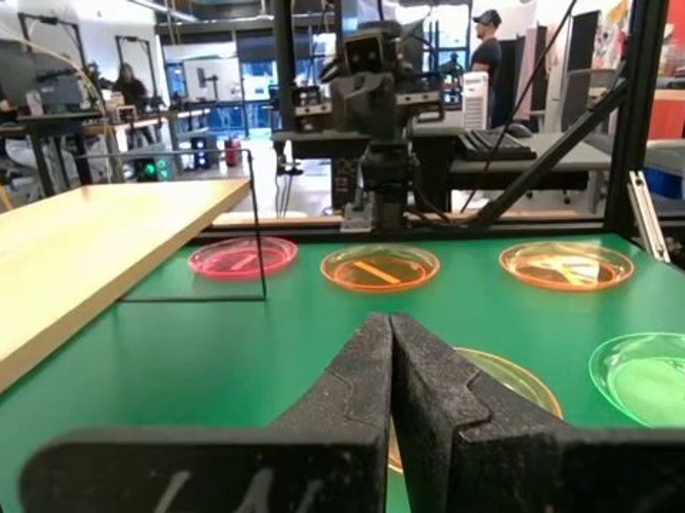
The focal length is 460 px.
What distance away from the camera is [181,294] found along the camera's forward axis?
59.7cm

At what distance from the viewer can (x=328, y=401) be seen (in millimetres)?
65

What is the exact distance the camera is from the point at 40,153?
353.7 centimetres

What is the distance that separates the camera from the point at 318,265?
2.174 ft

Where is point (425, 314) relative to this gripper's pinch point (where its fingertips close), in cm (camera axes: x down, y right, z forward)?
(4.4, 8.1, 40.1)

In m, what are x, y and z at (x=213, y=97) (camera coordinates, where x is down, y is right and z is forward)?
(-1.649, -1.338, 4.800)

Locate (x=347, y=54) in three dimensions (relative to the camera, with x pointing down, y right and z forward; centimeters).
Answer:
(-23.6, 0.6, 54.1)

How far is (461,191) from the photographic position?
1063mm

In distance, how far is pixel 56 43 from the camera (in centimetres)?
435.0

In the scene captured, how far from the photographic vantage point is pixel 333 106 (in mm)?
535

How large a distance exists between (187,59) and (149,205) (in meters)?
4.92

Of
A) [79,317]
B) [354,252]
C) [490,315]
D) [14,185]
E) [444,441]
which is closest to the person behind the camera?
[444,441]

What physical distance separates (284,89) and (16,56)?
11.452 ft

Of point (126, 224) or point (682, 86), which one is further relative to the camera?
point (682, 86)

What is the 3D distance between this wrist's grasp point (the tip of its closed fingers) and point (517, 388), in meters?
0.31

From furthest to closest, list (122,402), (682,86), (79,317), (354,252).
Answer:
(682,86) > (354,252) > (122,402) > (79,317)

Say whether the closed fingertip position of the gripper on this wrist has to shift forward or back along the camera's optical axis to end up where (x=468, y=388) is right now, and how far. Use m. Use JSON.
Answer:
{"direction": "back", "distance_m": 0.041}

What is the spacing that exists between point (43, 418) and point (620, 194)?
2.568ft

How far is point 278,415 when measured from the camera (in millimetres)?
366

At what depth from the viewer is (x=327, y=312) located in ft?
1.73

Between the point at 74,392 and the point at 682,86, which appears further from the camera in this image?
the point at 682,86

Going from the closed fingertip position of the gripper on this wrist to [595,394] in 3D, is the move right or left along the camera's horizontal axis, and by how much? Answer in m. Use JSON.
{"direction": "right", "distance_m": 0.193}

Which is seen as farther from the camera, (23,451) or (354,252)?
(354,252)

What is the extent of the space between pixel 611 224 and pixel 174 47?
505.3 cm

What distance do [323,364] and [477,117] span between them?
3.12 meters

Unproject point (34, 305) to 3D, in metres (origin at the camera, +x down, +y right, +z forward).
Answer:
(0.026, -0.160, 0.240)

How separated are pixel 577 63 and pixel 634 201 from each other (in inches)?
159.07
